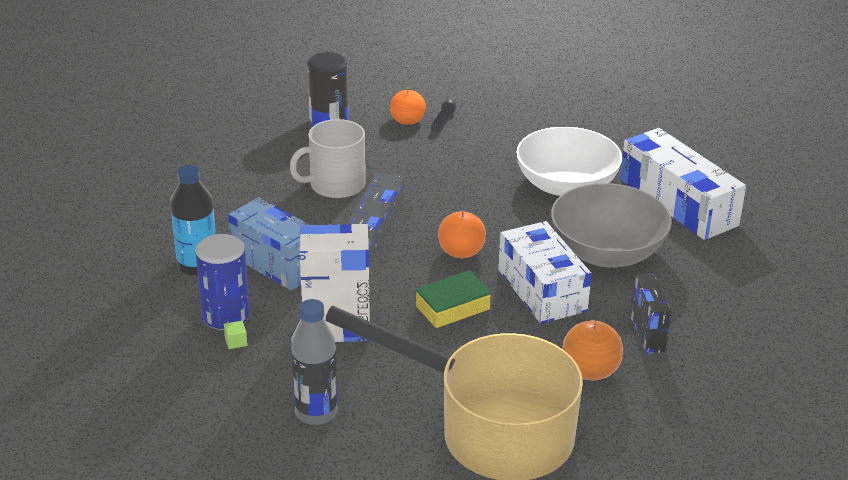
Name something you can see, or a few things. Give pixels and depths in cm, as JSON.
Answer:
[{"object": "bowl", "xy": [610, 223], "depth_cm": 211.9}]

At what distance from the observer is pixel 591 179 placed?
2.232 meters

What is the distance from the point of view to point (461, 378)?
1772 millimetres

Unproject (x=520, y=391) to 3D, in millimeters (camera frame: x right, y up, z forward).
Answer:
(126, -198, 1816)

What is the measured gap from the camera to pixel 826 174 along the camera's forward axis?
7.419 feet

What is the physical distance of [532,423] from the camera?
163.4 centimetres

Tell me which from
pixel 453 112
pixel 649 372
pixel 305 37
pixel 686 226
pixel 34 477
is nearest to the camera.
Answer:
pixel 34 477

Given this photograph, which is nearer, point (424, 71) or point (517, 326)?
point (517, 326)

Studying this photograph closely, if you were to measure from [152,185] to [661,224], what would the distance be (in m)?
0.802

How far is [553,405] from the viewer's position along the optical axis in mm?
1795

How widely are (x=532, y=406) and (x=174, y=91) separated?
100.5cm

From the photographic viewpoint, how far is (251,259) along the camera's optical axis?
202.5 cm

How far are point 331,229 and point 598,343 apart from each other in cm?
38.3

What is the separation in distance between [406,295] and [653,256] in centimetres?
38.1

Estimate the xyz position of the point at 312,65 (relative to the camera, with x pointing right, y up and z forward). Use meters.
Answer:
(-0.184, 0.288, 2.288)

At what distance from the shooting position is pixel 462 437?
1683mm

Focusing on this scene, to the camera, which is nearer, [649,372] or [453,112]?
[649,372]

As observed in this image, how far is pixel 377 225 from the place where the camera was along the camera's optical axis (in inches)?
81.23
